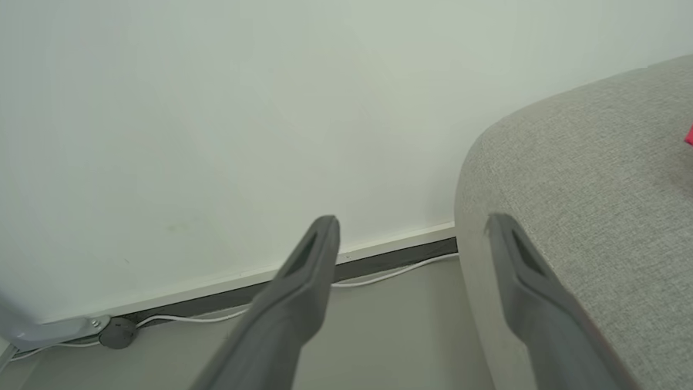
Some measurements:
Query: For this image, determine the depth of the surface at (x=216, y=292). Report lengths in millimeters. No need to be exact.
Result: I'd estimate 771 mm.
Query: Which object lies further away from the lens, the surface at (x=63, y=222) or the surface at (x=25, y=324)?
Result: The surface at (x=25, y=324), I'd say.
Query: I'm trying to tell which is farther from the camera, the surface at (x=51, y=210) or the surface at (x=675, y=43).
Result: That would be the surface at (x=51, y=210).
